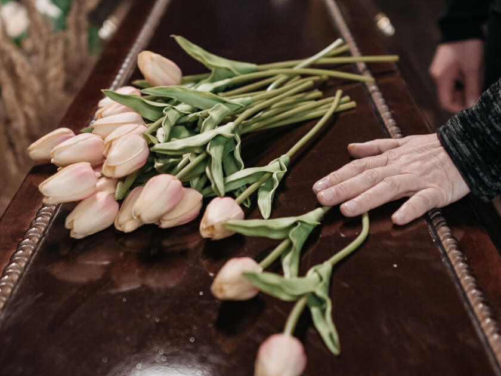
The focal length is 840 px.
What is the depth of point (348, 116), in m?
1.031
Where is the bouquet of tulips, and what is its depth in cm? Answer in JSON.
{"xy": [188, 141], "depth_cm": 82.3}
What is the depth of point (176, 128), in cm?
86.5
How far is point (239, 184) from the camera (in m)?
0.828
